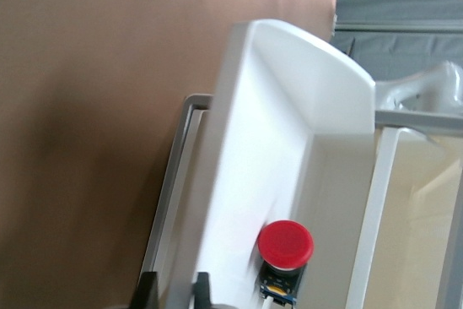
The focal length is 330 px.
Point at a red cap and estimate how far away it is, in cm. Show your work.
Pixel: (286, 241)
Edge pixels: (258, 245), (313, 245)
Size in pixels = 313 - 258 = 55 px
Physical size ≈ 3.8 cm
Distance from the camera = focal length · physical size / size in pixels = 330 · 3.8 / 55 = 22.8 cm
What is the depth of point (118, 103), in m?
0.294
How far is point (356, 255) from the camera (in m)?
0.283
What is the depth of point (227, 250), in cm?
21.8
